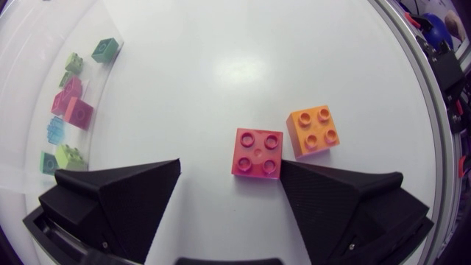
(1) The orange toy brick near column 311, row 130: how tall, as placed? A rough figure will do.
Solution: 0.02 metres
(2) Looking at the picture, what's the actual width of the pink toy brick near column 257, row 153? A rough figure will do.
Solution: 0.03 metres
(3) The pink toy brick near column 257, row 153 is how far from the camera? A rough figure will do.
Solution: 0.11 metres
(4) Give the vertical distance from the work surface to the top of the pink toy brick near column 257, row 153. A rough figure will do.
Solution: 0.02 metres
